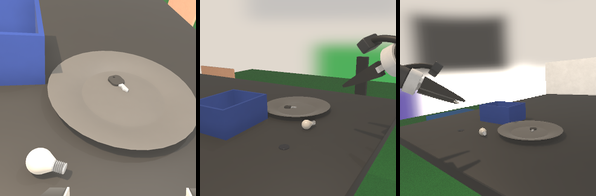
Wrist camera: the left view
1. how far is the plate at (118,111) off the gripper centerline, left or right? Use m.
Left: 0.013 m.
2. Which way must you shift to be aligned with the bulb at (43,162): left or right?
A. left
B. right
A.
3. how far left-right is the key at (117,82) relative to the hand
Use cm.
Left: 1.5 cm.
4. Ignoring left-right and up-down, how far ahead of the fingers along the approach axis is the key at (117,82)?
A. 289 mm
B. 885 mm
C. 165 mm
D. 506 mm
A.
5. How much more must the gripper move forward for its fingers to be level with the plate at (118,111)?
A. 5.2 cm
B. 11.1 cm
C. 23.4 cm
C.
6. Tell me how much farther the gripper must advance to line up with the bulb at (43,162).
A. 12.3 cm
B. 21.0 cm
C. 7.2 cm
A.
